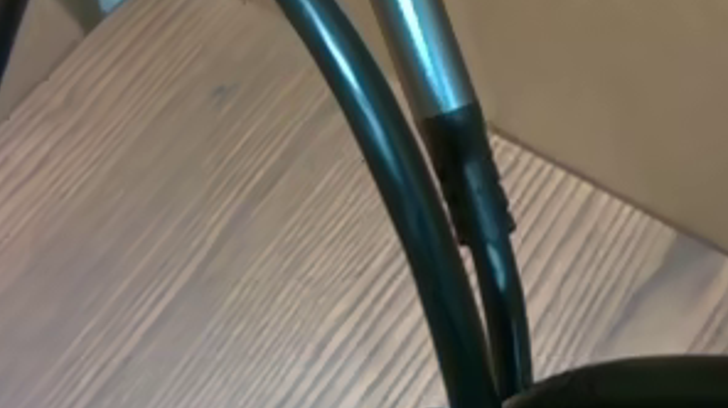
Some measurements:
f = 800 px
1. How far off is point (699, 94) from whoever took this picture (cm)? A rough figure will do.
29 cm
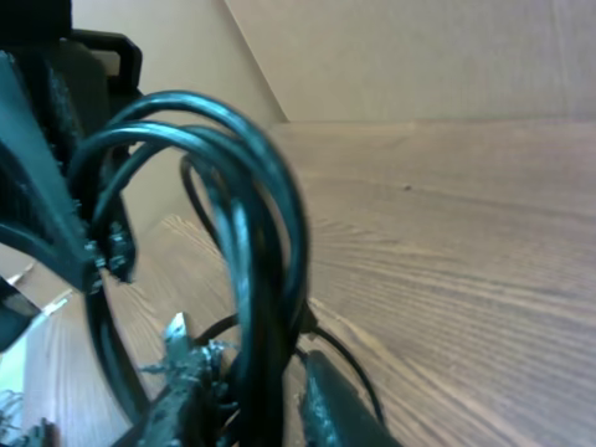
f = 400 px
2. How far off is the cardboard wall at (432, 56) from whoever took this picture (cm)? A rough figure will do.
61 cm
